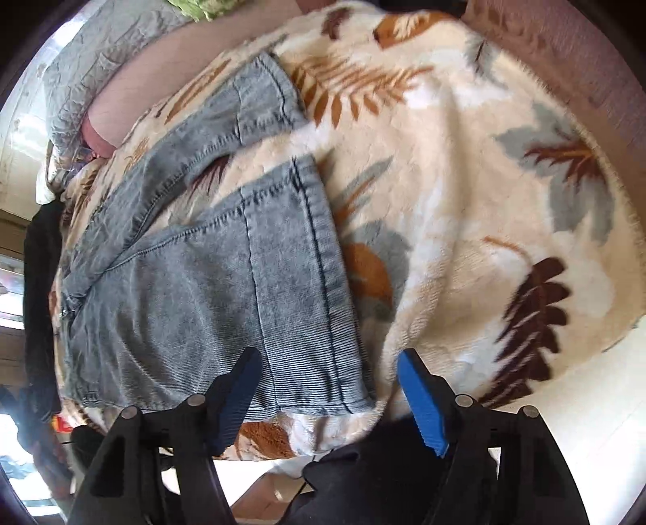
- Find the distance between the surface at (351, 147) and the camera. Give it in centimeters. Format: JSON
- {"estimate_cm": 16.9}
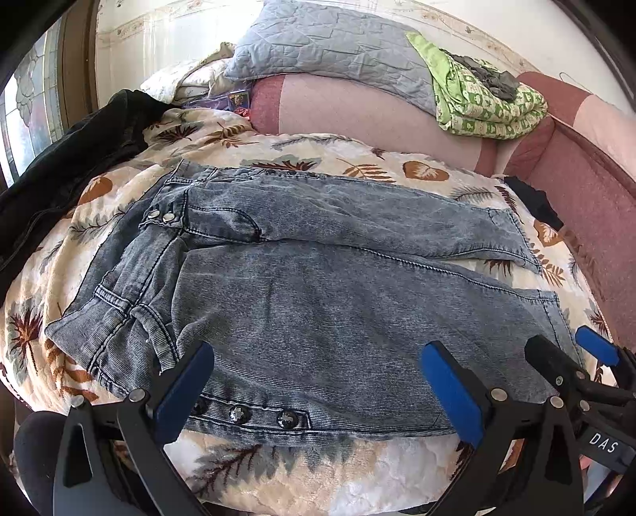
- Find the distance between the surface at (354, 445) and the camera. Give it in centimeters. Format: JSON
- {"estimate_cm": 14.1}
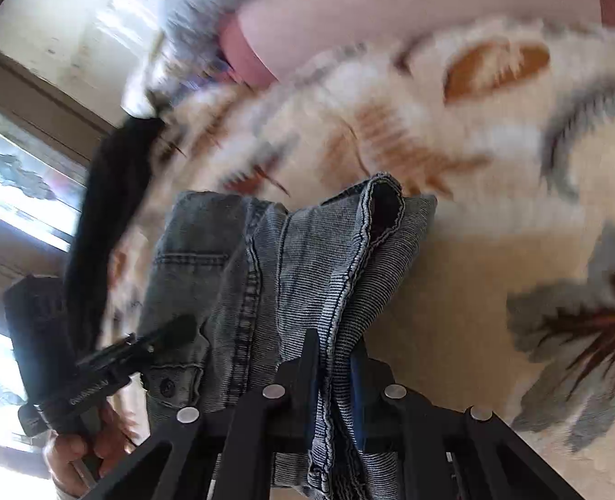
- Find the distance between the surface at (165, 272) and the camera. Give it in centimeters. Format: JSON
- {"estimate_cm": 18.8}
